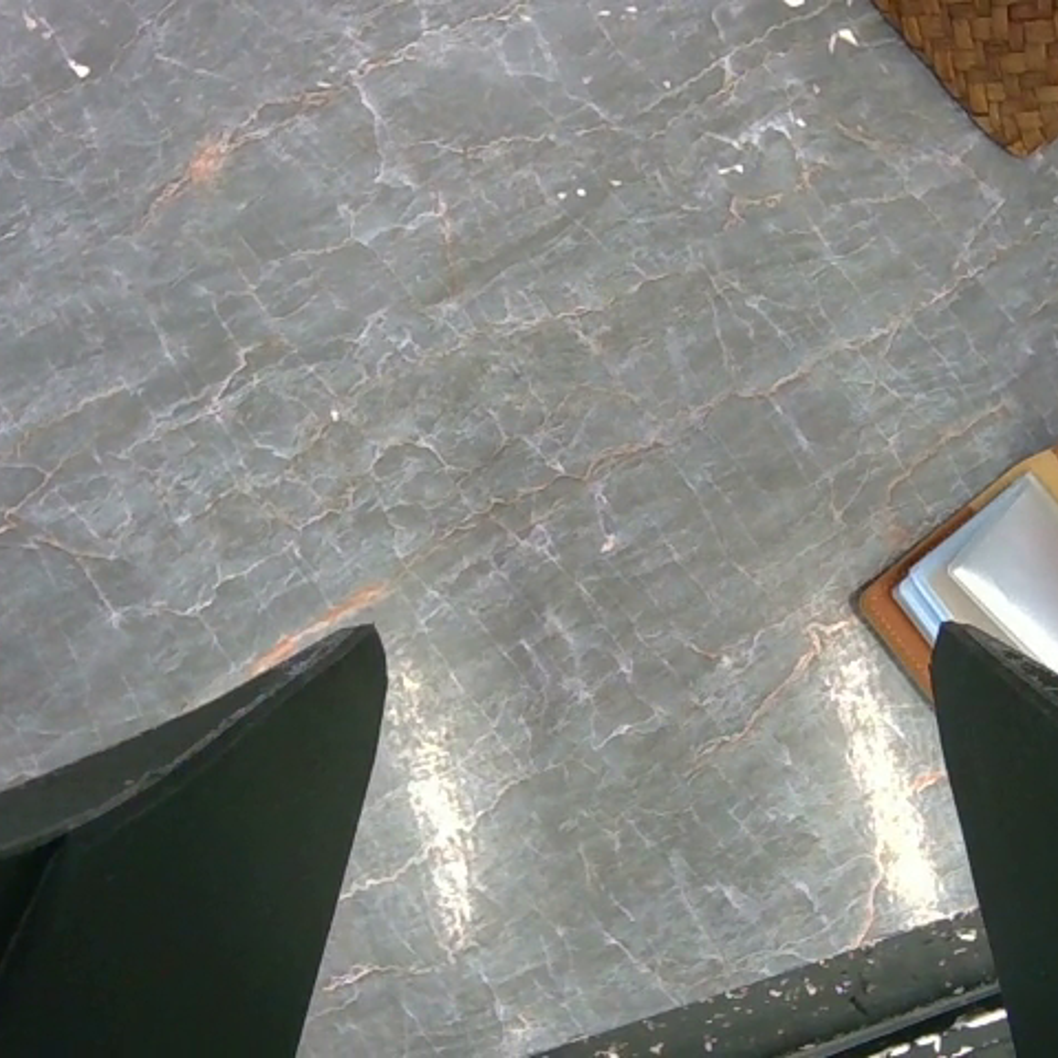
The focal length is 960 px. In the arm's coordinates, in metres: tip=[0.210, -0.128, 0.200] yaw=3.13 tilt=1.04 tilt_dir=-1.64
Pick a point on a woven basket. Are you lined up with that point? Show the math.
Woven basket: pixel (1034, 60)
Going straight down, the gripper lands at: (614, 670)
Offset right in the image ~ 0.143 m
Offset up in the image ~ 0.208 m
Image right, in the arm's axes = (cos(yaw), sin(yaw)) = (cos(3.13), sin(3.13)) = (-1.000, 0.012)
Image up, in the arm's axes = (-sin(yaw), cos(yaw)) = (-0.012, -1.000)
Move = offset right * image right + offset up * image up = 0.143 * (-1.000, 0.012) + 0.208 * (-0.012, -1.000) = (-0.145, -0.206) m
New position = tip + move = (0.210, -0.128) + (-0.145, -0.206) = (0.065, -0.334) m
Distance to move = sqrt((-0.145)**2 + (-0.206)**2) = 0.252 m
Lined up (within 0.02 m)? 0.252 >= 0.02, so no
